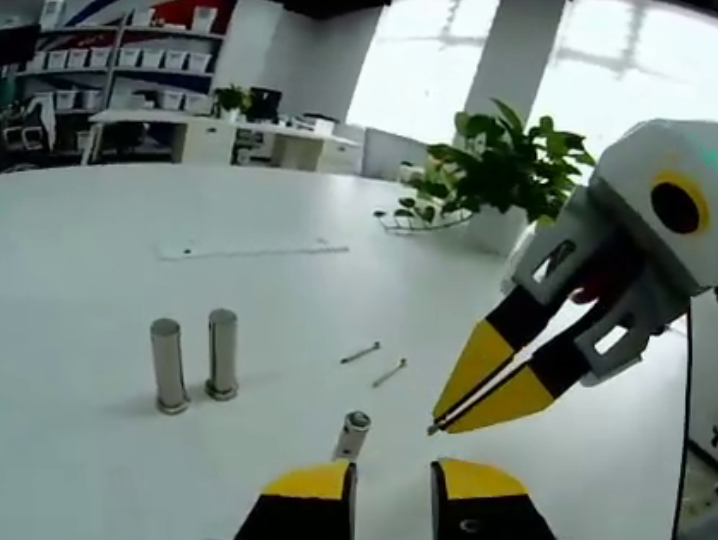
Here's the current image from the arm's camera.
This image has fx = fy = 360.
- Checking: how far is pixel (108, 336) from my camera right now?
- 25.4 cm.
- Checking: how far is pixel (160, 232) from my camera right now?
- 46.5 cm.
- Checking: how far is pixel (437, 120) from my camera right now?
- 323.6 cm.
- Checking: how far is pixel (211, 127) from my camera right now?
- 260.8 cm.
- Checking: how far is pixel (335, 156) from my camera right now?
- 332.3 cm.
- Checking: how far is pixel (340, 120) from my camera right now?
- 443.3 cm.
